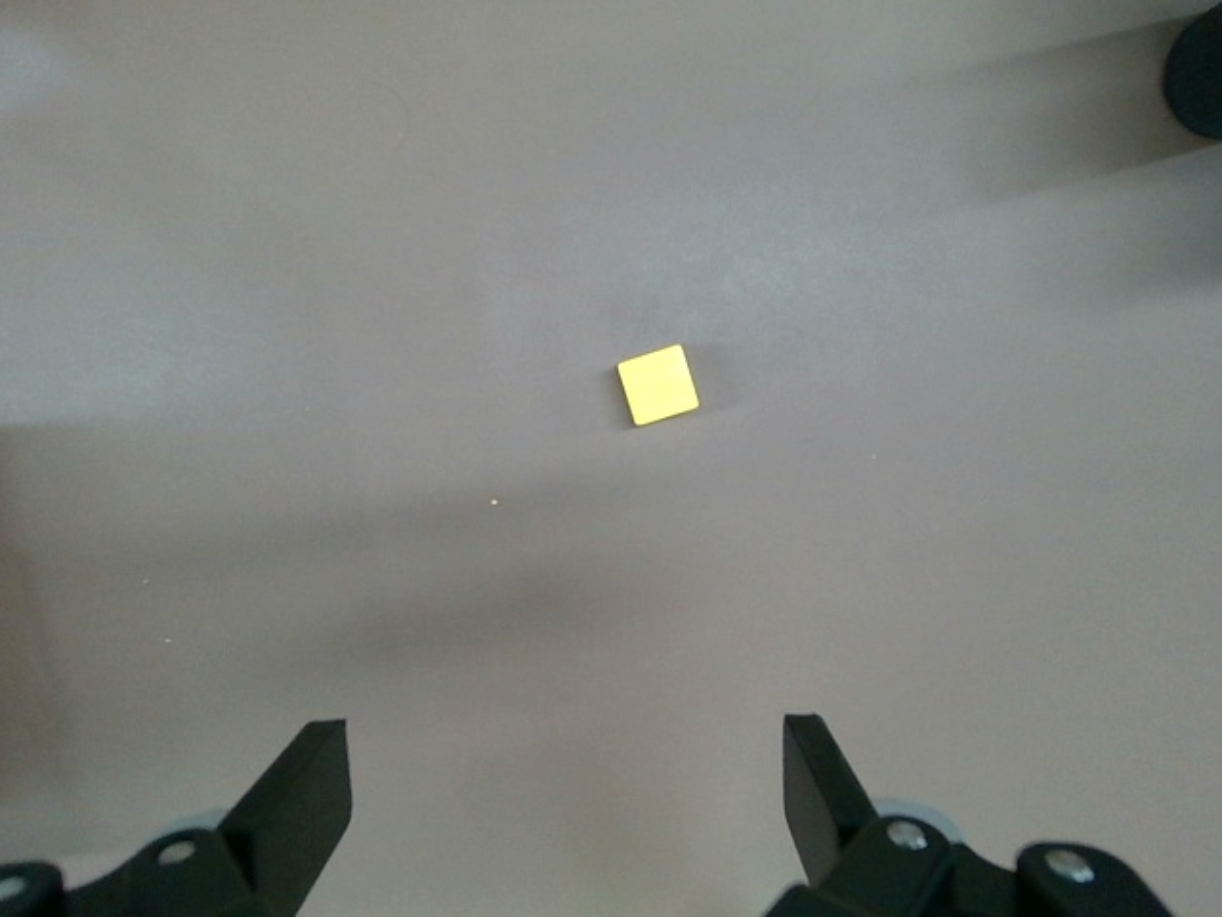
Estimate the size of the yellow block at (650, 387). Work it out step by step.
Real size ≈ 4.9 cm
Edge pixels: (627, 395), (689, 375)
Size in pixels = √((689 - 627)² + (395 - 375)²) = 65 px
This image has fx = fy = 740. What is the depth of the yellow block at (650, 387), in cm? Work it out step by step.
Distance from the camera = focal length × real size / size in pixels = 740 × 4.9 / 65 = 55.8 cm
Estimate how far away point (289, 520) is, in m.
0.618
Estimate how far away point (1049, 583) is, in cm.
60.2
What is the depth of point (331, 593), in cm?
62.5
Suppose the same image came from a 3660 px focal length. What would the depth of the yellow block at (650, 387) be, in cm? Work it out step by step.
Distance from the camera = focal length × real size / size in pixels = 3660 × 4.9 / 65 = 275.9 cm
